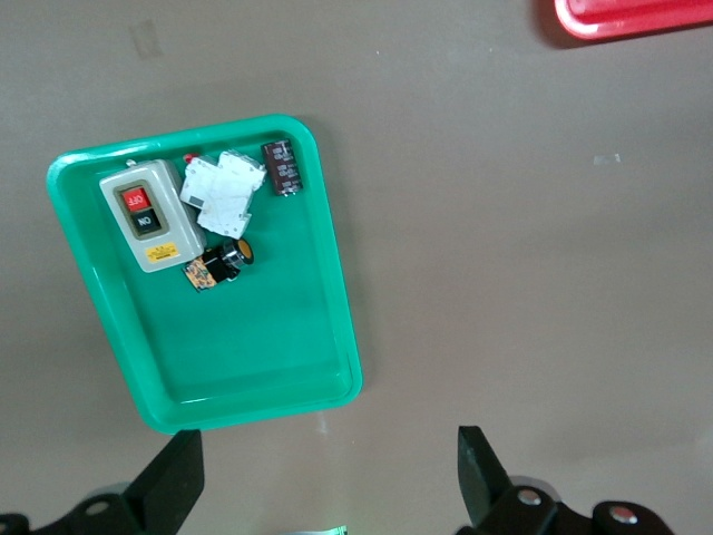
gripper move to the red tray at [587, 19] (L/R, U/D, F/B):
223mm right, 277mm up, 261mm forward
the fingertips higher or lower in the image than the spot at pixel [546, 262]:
lower
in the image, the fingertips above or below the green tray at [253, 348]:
below
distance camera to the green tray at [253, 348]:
510mm
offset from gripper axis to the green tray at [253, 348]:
116mm left, 58mm down
